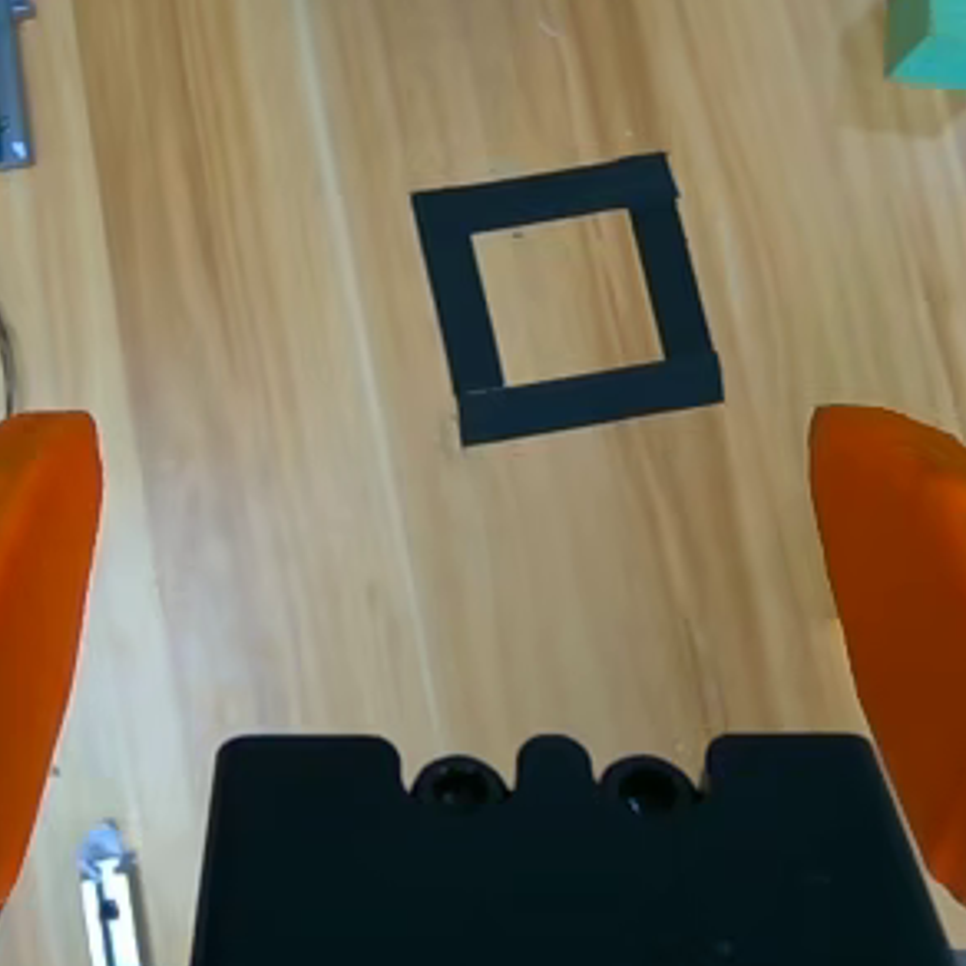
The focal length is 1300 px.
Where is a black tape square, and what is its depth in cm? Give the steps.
Location: (497, 411)
Opposite edges: (547, 174), (591, 425)
Apparent size = √((591 − 547)² + (425 − 174)²) = 255 px
Actual size ≈ 10.0 cm
Depth = focal length × actual size ÷ apparent size = 1300 × 10.0 ÷ 255 = 51.0 cm
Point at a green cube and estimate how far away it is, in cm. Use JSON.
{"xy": [961, 4], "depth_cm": 48.8}
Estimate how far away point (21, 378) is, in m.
0.486
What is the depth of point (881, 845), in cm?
7.6
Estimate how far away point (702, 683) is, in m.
0.472
